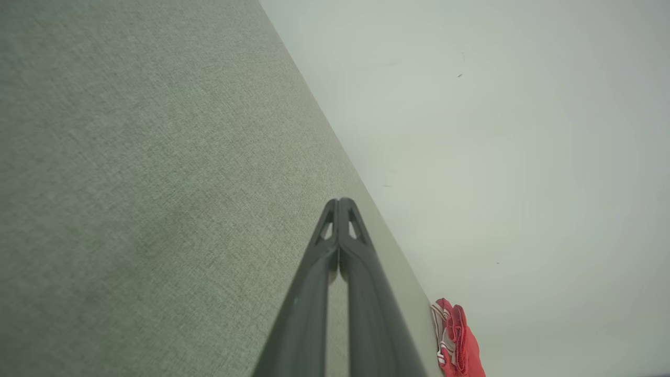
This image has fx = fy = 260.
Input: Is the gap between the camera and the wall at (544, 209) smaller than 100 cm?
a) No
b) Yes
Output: b
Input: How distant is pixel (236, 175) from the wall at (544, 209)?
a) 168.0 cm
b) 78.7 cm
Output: b
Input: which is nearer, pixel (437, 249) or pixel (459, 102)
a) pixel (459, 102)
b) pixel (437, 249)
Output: a
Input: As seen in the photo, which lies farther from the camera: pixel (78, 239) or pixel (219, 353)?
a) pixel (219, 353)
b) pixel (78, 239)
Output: a
